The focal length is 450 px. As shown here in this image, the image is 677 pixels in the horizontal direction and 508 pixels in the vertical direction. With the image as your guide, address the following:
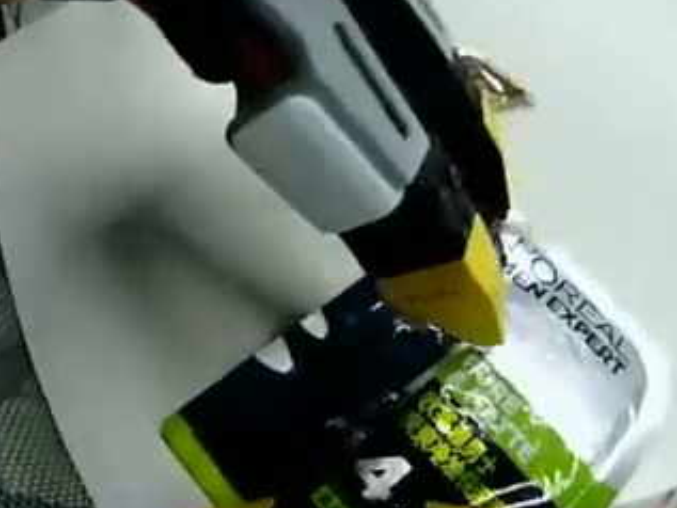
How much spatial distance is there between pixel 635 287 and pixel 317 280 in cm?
13.4

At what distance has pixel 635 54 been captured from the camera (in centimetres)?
29.4

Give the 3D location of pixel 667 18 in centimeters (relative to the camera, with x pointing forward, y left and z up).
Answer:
(38.4, -39.1, 30.7)

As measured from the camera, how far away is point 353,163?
0.079 meters

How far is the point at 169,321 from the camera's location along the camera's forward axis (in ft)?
0.492

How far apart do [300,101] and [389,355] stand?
3.66 inches

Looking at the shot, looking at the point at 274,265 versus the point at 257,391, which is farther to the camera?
the point at 274,265

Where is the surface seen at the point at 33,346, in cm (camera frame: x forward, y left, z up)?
(14.2, 11.8, -3.2)

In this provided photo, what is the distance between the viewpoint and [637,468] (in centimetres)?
11.8

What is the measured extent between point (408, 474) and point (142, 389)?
0.090m

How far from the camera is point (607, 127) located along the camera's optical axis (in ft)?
0.736

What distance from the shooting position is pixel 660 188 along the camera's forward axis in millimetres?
199

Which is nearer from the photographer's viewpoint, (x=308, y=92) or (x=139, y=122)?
(x=308, y=92)

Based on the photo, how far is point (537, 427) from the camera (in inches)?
4.97

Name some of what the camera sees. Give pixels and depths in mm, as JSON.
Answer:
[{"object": "white table", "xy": [146, 227], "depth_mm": 173}]

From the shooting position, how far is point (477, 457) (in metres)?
0.121

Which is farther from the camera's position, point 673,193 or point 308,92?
point 673,193

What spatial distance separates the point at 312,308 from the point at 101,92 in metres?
0.196
